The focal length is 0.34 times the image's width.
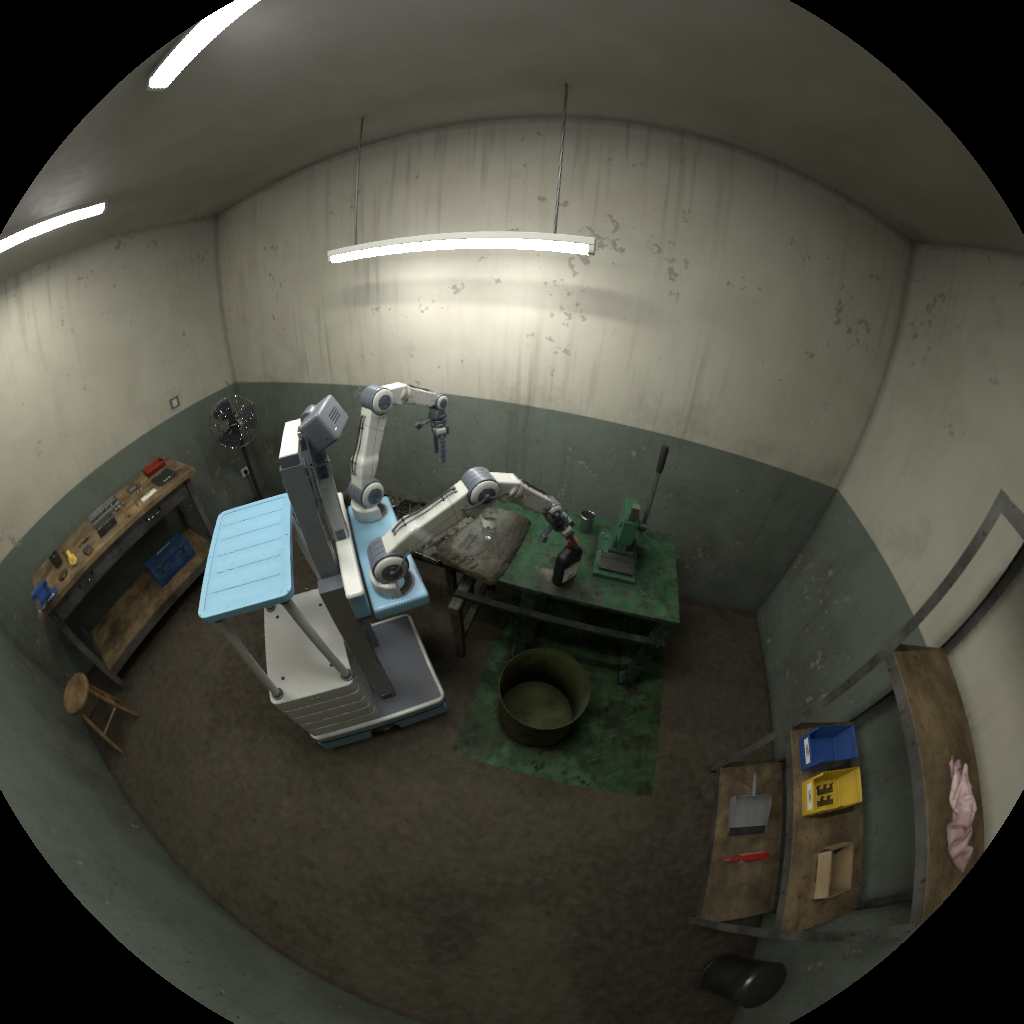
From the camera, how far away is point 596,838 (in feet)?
3.533

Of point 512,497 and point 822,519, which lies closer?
point 512,497

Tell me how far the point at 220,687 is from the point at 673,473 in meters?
2.954

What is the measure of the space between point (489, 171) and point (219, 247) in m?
2.359

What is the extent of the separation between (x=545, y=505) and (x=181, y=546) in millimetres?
2602

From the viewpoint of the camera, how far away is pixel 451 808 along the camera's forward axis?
1.185m

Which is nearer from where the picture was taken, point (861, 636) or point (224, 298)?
point (861, 636)

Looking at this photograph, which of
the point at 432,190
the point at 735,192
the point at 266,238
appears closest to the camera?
the point at 735,192

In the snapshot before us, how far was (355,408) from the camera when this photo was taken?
6.971 ft

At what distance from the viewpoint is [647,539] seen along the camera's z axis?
5.719ft

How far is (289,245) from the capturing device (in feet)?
4.880

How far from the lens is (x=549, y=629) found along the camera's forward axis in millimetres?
2050

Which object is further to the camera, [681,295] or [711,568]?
[711,568]

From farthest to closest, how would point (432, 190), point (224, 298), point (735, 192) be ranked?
point (224, 298)
point (432, 190)
point (735, 192)

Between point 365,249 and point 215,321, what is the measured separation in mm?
2020

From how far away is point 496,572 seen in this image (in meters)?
1.466

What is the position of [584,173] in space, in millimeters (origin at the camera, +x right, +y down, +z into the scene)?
(320, -1493, 1010)

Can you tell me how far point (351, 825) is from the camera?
1.031 meters

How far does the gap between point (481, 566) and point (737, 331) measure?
1592 mm

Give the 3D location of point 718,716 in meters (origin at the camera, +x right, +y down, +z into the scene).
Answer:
(1.198, 1.186, 1.548)

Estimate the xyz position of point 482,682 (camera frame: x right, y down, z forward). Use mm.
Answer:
(-160, 924, 1746)

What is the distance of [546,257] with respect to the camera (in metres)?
1.315

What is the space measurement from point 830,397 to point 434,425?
196.1cm
